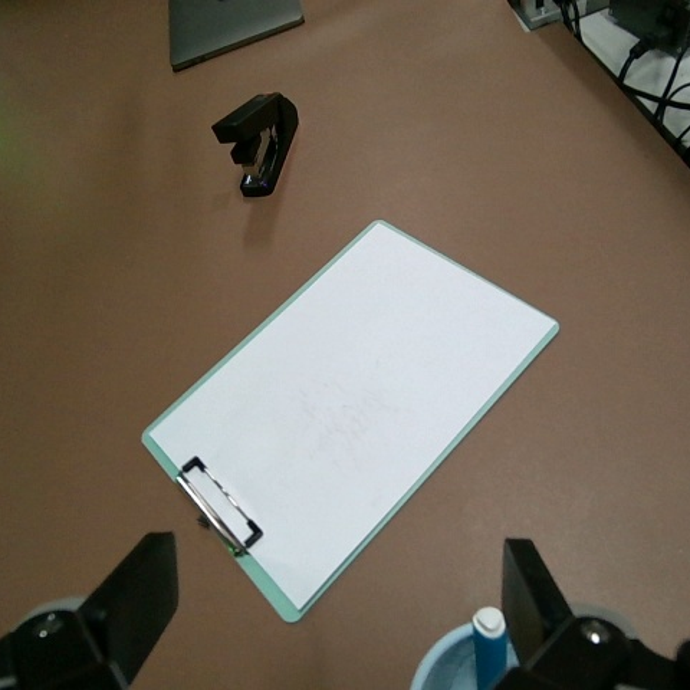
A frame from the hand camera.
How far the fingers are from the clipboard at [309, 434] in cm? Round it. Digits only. 29
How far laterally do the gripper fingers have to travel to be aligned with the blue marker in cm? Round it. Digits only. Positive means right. 6
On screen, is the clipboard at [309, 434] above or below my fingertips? above
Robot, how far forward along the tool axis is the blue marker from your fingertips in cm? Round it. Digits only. 8
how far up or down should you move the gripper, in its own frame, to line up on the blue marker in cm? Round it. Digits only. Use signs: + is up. -7
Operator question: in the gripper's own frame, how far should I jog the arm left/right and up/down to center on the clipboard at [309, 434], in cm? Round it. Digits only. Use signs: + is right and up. -4, -4
